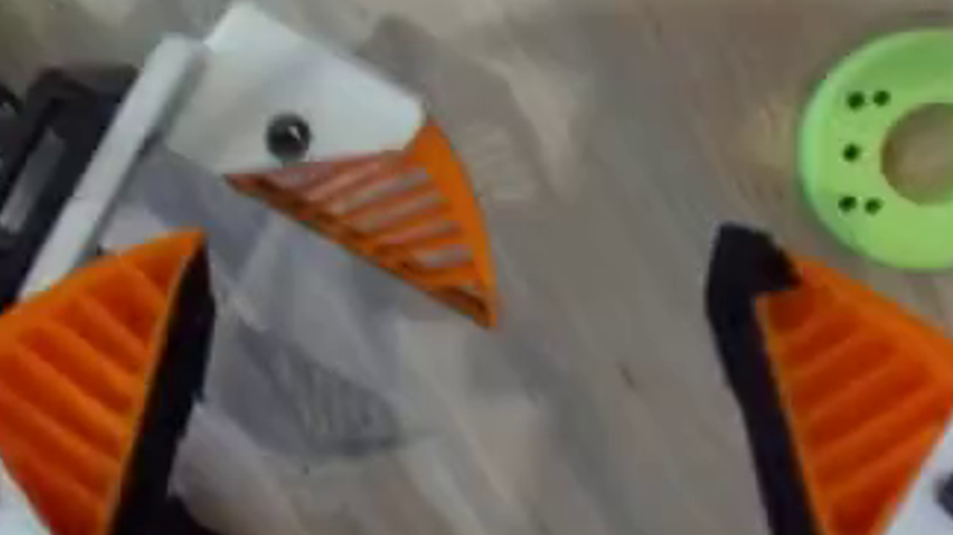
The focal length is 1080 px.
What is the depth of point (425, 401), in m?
0.446
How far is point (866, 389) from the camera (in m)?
0.125
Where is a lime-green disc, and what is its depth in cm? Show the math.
Location: (919, 69)
Opposite edges: (930, 30), (930, 268)
Size in pixels = 268 - 30 = 238 px
Real size ~ 8.5 cm
Distance = focal length * real size / size in pixels = 1080 * 8.5 / 238 = 38.6 cm
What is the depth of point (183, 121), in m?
0.251
